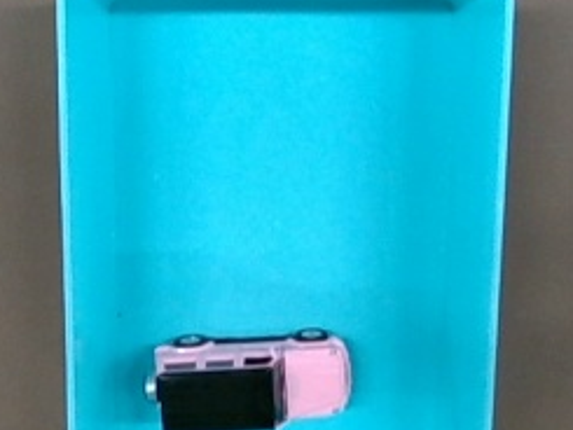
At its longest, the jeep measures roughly 5 in.
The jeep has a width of 2 in.
